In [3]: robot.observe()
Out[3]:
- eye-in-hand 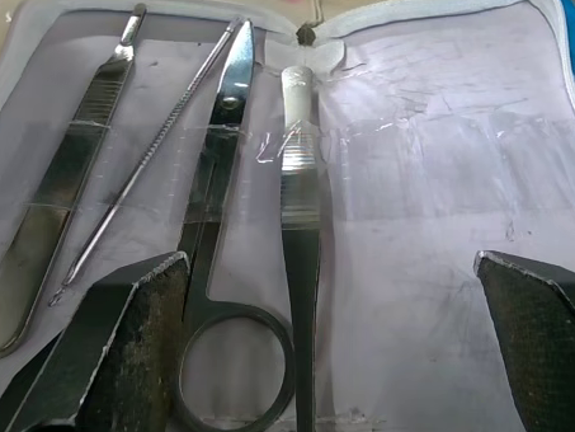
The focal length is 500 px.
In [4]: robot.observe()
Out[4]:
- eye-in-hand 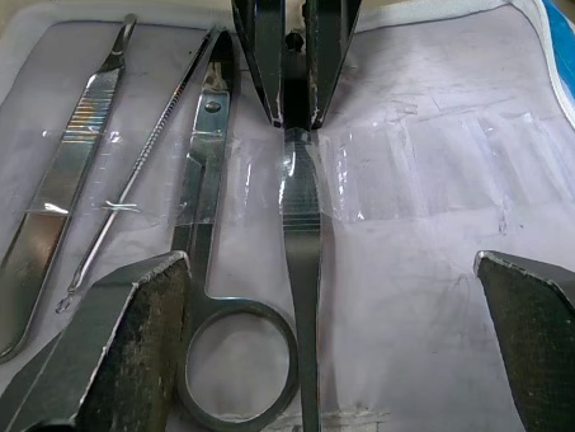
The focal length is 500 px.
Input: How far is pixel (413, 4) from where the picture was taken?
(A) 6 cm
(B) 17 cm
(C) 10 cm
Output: B
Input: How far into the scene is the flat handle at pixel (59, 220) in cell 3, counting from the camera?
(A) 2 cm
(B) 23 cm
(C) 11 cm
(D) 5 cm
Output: C
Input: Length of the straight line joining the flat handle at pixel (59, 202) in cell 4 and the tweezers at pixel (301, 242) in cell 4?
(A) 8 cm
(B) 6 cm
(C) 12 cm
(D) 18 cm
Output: B
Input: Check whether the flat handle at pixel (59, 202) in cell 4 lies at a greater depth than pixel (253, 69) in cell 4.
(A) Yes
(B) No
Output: B
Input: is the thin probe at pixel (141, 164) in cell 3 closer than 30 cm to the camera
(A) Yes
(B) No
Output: A
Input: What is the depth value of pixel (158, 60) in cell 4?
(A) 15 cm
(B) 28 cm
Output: A
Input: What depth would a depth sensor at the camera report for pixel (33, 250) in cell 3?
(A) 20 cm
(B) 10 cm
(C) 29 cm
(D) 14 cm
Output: B
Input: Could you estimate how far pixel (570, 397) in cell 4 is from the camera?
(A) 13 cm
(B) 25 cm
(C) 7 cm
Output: C
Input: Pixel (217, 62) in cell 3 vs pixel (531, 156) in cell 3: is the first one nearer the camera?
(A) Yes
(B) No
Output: B
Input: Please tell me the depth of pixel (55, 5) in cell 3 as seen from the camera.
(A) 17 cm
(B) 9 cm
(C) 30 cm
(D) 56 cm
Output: A
